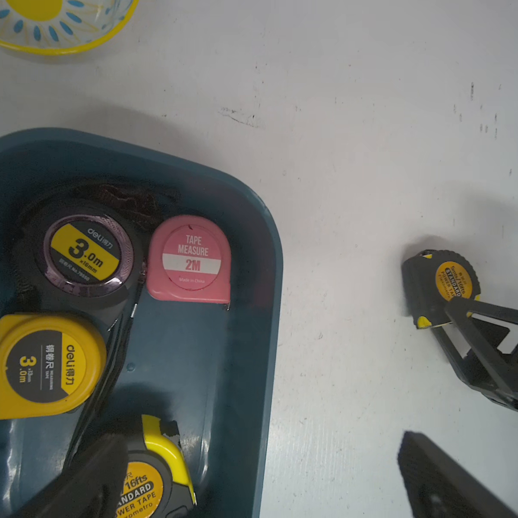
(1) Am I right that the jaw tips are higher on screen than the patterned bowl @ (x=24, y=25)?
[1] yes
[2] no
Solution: 2
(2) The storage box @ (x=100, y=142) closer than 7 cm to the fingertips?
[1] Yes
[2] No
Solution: 2
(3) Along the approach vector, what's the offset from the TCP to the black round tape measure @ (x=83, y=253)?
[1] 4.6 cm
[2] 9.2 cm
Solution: 2
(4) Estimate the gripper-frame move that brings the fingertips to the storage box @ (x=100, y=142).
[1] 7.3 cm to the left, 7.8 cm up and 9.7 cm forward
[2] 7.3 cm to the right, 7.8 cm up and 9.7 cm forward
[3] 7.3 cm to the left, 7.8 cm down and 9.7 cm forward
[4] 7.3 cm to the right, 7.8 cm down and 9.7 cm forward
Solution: 1
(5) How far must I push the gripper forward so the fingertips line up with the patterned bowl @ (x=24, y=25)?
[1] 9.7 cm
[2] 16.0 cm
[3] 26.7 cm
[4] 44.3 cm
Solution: 2
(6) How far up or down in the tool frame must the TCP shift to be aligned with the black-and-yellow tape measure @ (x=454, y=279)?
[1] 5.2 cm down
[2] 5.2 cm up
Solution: 1
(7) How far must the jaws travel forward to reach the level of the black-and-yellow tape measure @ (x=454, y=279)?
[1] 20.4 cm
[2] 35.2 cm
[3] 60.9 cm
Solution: 1
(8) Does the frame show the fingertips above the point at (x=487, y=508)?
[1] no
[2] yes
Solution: 2
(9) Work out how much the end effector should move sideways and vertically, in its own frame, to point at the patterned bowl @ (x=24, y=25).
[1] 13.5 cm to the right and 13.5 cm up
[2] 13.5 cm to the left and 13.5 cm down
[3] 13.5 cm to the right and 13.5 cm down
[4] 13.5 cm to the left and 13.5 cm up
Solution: 4
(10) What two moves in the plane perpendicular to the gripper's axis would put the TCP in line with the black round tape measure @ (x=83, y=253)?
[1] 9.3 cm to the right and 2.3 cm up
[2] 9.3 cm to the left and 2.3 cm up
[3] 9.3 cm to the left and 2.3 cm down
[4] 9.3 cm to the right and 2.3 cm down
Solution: 2
